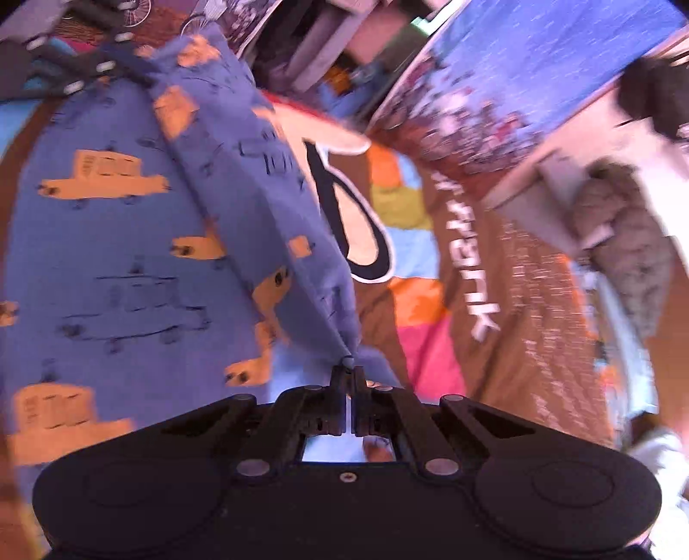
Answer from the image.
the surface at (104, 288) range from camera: 15.8 centimeters
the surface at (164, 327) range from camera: 17.6 centimeters
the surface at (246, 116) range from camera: 22.8 centimeters
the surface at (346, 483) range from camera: 5.2 centimeters
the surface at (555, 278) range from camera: 73.4 centimeters
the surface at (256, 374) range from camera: 20.4 centimeters
